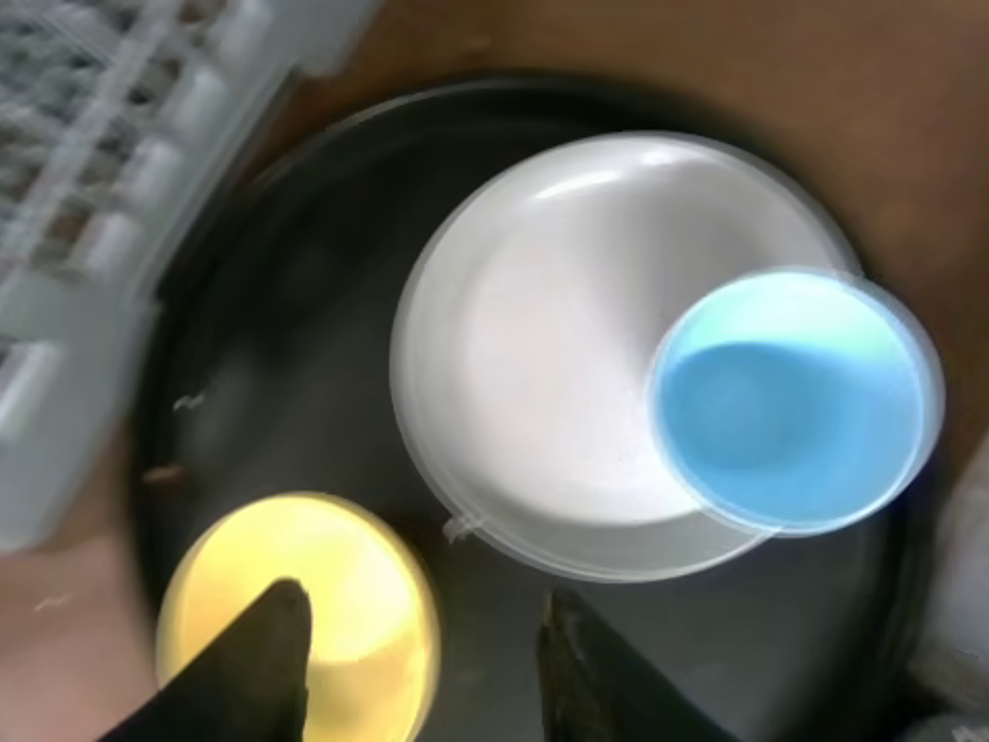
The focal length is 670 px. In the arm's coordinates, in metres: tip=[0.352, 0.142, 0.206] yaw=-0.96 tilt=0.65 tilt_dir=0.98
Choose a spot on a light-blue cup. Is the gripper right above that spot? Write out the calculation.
Light-blue cup: at (798, 374)
Spot straight below the gripper: (543, 527)
Error right in the image ≈ 0.098 m
Error up in the image ≈ 0.060 m
Image right, in the arm's axes = (cos(yaw), sin(yaw)) = (cos(-0.96), sin(-0.96)) = (0.574, -0.819)
Image up, in the arm's axes = (-sin(yaw), cos(yaw)) = (0.819, 0.574)
Move = error right × image right + error up × image up = 0.098 × (0.574, -0.819) + 0.060 × (0.819, 0.574) = (0.105, -0.046) m
Target = tip + move = (0.352, 0.142) + (0.105, -0.046) = (0.457, 0.096) m
Length of the move = √(0.105² + (-0.046)²) = 0.115 m
Lined up (within 0.02 m)? 0.115 ≥ 0.02, so no
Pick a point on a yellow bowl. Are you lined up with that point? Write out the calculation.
Yellow bowl: at (303, 536)
Spot straight below the gripper: (543, 527)
Error right in the image ≈ -0.114 m
Error up in the image ≈ -0.007 m
Image right, in the arm's axes = (cos(yaw), sin(yaw)) = (cos(-0.96), sin(-0.96)) = (0.574, -0.819)
Image up, in the arm's axes = (-sin(yaw), cos(yaw)) = (0.819, 0.574)
Move = error right × image right + error up × image up = -0.114 × (0.574, -0.819) + (-0.007) × (0.819, 0.574) = (-0.071, 0.089) m
Target = tip + move = (0.352, 0.142) + (-0.071, 0.089) = (0.281, 0.231) m
Length of the move = √((-0.071)² + 0.089²) = 0.114 m
Lined up (within 0.02 m)? 0.114 ≥ 0.02, so no
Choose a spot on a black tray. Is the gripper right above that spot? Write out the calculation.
Black tray: at (775, 631)
Spot straight below the gripper: (543, 527)
Error right in the image ≈ 0.090 m
Error up in the image ≈ -0.040 m
Image right, in the arm's axes = (cos(yaw), sin(yaw)) = (cos(-0.96), sin(-0.96)) = (0.574, -0.819)
Image up, in the arm's axes = (-sin(yaw), cos(yaw)) = (0.819, 0.574)
Move = error right × image right + error up × image up = 0.090 × (0.574, -0.819) + (-0.040) × (0.819, 0.574) = (0.019, -0.097) m
Target = tip + move = (0.352, 0.142) + (0.019, -0.097) = (0.371, 0.045) m
Length of the move = √(0.019² + (-0.097)²) = 0.099 m
Lined up (within 0.02 m)? 0.099 ≥ 0.02, so no
